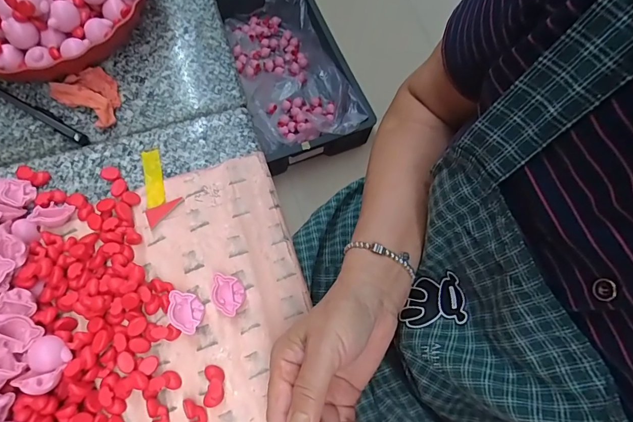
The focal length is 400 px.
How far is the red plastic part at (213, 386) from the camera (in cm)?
32.2
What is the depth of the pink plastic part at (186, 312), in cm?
33.6
